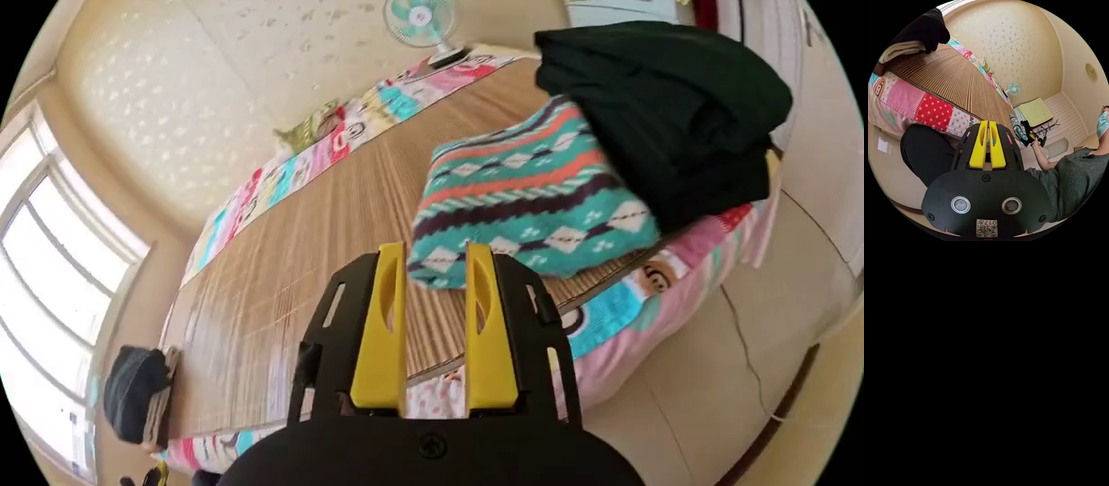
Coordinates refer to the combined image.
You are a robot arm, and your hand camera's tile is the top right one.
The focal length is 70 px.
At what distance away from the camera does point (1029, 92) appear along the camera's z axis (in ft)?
7.98

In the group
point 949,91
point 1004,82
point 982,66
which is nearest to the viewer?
point 949,91

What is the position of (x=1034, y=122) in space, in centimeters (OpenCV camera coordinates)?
(171.7, -1.8, 246.1)

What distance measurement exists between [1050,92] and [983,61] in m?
3.11

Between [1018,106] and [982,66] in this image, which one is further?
[1018,106]

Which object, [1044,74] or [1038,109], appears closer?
[1044,74]

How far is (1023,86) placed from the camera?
2188 mm

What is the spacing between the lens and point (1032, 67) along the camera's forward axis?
157.0cm

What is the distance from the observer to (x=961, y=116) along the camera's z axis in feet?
1.03

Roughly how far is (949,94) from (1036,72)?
8.963 feet

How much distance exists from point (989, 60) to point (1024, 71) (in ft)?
3.69

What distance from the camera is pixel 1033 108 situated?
261.6 centimetres

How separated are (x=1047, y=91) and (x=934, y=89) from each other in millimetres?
3715

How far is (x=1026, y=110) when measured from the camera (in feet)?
8.95

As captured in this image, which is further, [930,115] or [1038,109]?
[1038,109]

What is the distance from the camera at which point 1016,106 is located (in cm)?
303.4

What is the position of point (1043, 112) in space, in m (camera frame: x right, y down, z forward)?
(2.171, -0.421, 2.366)

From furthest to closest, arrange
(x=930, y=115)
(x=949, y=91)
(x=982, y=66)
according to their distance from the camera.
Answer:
(x=982, y=66)
(x=949, y=91)
(x=930, y=115)

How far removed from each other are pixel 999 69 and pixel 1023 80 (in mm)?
932

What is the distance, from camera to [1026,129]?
3.968 feet

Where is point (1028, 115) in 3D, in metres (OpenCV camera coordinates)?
(1.564, -0.335, 2.648)

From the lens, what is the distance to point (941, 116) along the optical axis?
0.24 meters

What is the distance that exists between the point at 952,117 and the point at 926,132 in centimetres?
12.5
